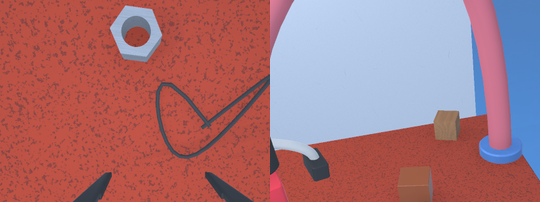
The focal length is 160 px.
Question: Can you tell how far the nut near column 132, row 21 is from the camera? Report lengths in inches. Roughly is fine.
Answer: 6

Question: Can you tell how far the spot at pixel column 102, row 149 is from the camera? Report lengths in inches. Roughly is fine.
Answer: 7

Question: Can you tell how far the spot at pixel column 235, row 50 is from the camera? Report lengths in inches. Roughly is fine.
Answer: 6

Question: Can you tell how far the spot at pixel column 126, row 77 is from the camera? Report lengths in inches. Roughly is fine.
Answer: 7

